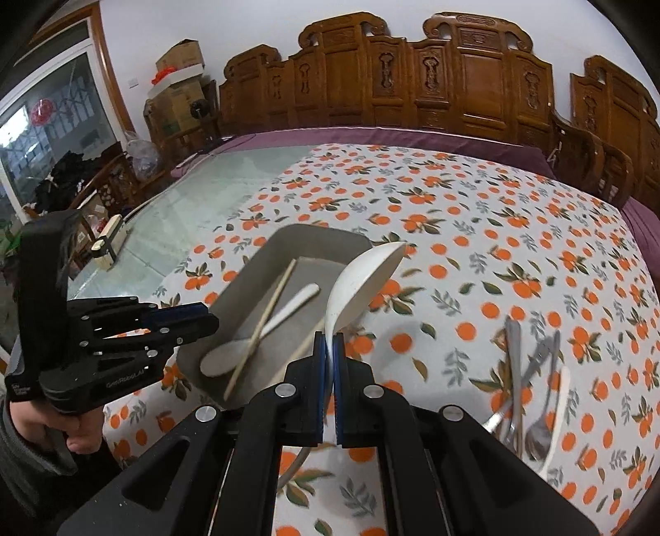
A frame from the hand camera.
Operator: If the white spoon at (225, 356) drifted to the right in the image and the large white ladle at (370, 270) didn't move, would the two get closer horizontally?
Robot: yes
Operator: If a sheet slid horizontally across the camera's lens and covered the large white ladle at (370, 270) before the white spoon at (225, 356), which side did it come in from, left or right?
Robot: right
